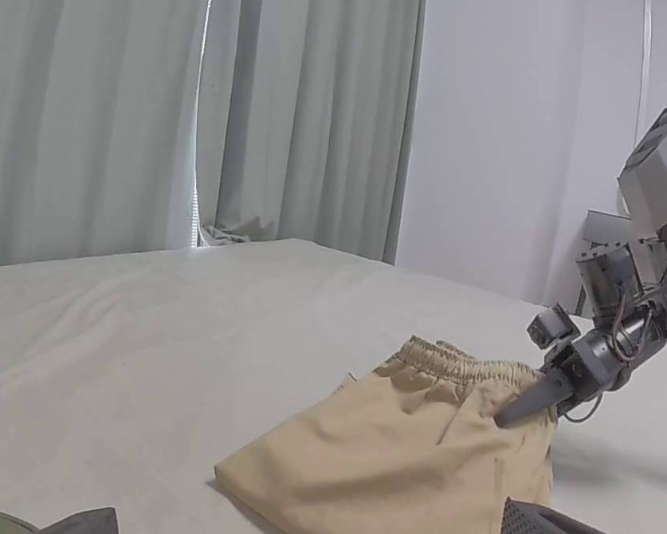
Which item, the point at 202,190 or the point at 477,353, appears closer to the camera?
the point at 477,353

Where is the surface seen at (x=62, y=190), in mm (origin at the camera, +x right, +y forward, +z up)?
(-759, 1023, 230)

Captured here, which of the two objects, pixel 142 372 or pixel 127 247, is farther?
pixel 127 247

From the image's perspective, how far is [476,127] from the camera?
7.075ft

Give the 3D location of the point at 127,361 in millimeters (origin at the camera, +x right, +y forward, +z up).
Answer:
(-279, 511, -125)

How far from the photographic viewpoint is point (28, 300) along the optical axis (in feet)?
2.22

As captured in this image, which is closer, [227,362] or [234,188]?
[227,362]

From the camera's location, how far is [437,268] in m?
2.32

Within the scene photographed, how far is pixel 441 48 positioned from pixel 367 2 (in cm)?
57.1

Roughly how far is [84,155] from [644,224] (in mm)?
1259

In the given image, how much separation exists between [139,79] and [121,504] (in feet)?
3.96

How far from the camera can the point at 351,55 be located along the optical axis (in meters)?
1.82

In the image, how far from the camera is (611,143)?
226.4 cm

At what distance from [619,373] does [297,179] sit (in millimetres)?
1581

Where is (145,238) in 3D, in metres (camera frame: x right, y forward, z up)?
(-0.615, 1.278, 0.101)

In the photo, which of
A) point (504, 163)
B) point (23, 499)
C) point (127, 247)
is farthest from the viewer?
point (504, 163)

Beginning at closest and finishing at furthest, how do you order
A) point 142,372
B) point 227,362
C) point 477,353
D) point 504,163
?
1. point 142,372
2. point 227,362
3. point 477,353
4. point 504,163

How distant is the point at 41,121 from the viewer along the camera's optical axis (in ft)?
3.03

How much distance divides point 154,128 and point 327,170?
36.34 inches

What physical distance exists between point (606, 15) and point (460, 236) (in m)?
1.80

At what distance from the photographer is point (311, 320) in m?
0.79

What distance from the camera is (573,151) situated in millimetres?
2355

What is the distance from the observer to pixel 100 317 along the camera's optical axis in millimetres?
644
